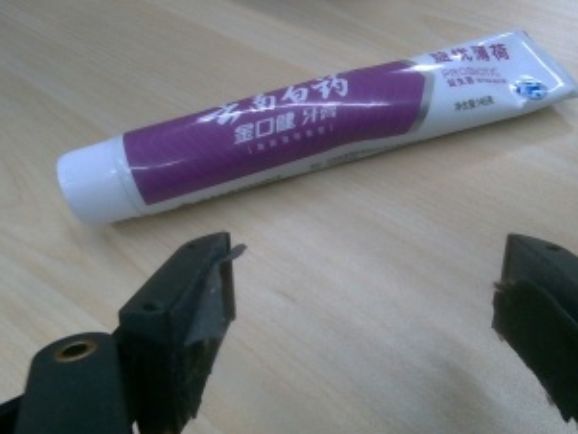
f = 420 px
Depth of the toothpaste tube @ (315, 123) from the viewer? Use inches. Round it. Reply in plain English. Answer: Looking through the camera, the toothpaste tube @ (315, 123) is about 6 inches away.
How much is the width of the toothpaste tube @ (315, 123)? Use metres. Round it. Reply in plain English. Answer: The toothpaste tube @ (315, 123) measures 0.03 metres across.
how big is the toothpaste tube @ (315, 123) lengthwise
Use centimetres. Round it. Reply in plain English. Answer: The longest side of the toothpaste tube @ (315, 123) is approximately 19 centimetres.
